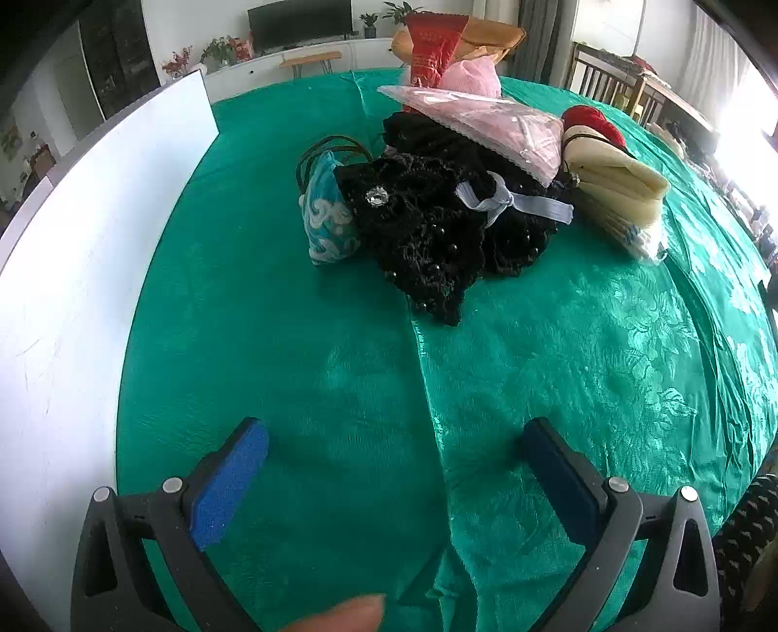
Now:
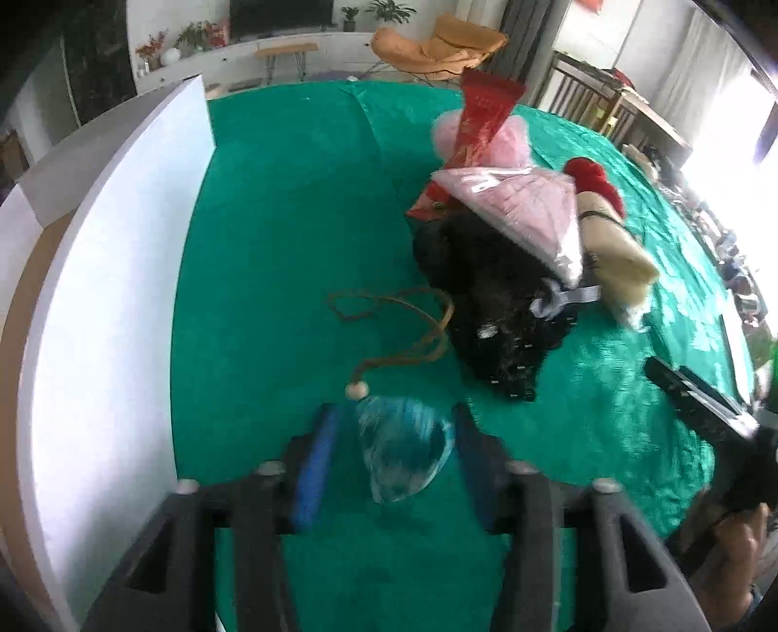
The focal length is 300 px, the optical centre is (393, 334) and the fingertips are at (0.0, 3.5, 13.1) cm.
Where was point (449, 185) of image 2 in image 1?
[398, 95]
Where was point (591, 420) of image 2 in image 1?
[597, 362]
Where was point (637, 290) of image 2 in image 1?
[642, 207]
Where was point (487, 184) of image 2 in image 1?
[443, 98]
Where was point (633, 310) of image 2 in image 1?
[643, 234]
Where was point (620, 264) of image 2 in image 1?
[610, 174]
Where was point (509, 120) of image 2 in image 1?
[476, 60]
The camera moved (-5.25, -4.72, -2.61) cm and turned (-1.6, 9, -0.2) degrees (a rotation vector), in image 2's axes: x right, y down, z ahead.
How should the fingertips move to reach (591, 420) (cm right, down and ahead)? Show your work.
In image 1: (597, 362)
Lens distortion: too large to triangulate
Estimated depth ≈ 16.1 cm
Right of the camera ≈ 13.1 cm
Down from the camera ≈ 5.7 cm
From the fingertips = (right, down, depth) - fingertips = (13.1, 5.7, 16.1) - (0.0, 3.5, 13.1) = (13.1, 2.2, 3.0) cm
Between the fingers? no
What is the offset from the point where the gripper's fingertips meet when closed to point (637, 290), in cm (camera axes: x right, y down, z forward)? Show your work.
In image 1: (642, 207)
Lens distortion: too large to triangulate
Estimated depth ≈ 16.5 cm
Right of the camera ≈ 18.0 cm
Down from the camera ≈ -3.2 cm
From the fingertips = (right, down, depth) - fingertips = (18.0, -3.2, 16.5) - (0.0, 3.5, 13.1) = (18.0, -6.7, 3.4) cm
Between the fingers? no
